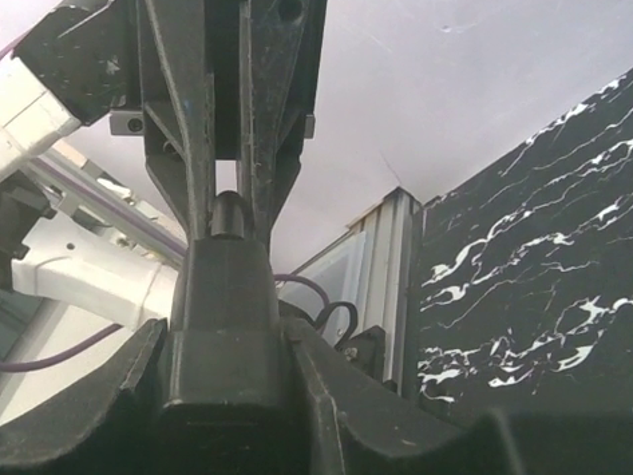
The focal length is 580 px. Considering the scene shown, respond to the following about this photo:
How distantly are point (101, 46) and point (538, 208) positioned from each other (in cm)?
40.0

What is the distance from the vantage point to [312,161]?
2.475 ft

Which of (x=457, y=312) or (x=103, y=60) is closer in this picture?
(x=103, y=60)

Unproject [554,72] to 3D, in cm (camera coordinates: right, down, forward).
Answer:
(24.1, -16.9, 63.9)

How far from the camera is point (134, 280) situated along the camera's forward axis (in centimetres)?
45.8

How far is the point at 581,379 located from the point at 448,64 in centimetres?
37.5

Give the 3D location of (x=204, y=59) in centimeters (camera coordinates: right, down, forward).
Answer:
(-3.3, -5.2, 16.7)

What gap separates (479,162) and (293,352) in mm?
641

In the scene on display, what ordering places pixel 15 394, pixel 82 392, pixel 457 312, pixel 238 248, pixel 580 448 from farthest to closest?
1. pixel 15 394
2. pixel 457 312
3. pixel 238 248
4. pixel 82 392
5. pixel 580 448

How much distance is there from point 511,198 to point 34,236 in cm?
43.1

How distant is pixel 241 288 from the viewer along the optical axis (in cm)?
11.7

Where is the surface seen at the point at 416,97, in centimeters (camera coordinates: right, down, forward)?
(10.9, -15.7, 67.8)

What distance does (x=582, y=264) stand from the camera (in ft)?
1.497

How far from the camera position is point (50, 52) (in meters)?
0.290

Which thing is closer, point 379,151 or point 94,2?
point 94,2

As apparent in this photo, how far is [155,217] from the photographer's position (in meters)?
0.831

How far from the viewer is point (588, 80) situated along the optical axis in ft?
2.097

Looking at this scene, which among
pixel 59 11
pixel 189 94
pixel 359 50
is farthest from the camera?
pixel 359 50

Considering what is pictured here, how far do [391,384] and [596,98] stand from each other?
1.059 feet

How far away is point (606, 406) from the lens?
0.370 m

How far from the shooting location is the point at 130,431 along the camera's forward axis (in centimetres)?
9.2

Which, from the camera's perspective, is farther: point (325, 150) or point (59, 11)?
point (325, 150)

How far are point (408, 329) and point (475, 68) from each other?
0.289m
